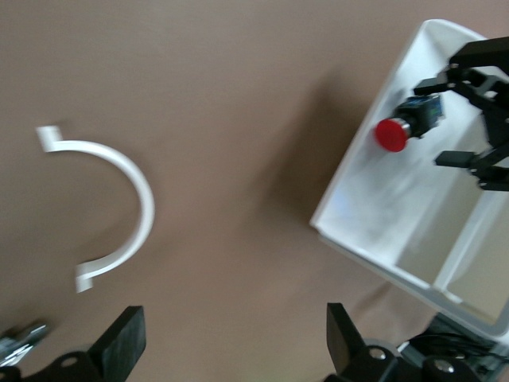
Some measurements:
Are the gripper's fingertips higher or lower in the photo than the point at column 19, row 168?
Lower
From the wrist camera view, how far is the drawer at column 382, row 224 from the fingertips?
13.1 inches
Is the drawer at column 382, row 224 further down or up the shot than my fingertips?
Up
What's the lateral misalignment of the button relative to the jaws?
Right: 6.7 inches
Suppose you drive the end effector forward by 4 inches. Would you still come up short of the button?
Yes
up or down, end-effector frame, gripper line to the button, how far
Up: 4.6 inches
